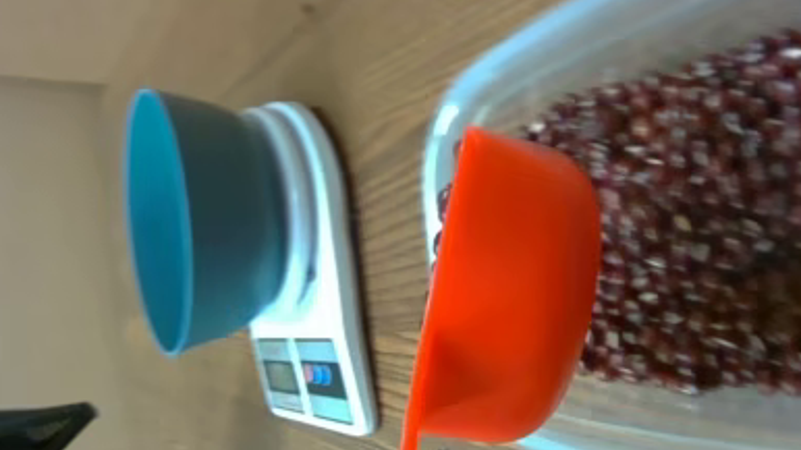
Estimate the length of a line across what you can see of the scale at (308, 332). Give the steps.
Actual size ≈ 21.6 cm
Edge pixels: (275, 102), (320, 427)
Size in the image = sqrt((320 - 275)^2 + (427 - 102)^2) = 328 px
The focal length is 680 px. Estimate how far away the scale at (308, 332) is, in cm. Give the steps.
Depth = focal length * actual size / size in the image = 680 * 21.6 / 328 = 44.8 cm
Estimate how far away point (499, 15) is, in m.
0.290
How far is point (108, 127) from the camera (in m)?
1.045
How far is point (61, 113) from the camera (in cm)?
107.1
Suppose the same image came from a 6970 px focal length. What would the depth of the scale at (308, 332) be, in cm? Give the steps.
Depth = focal length * actual size / size in the image = 6970 * 21.6 / 328 = 459.0 cm
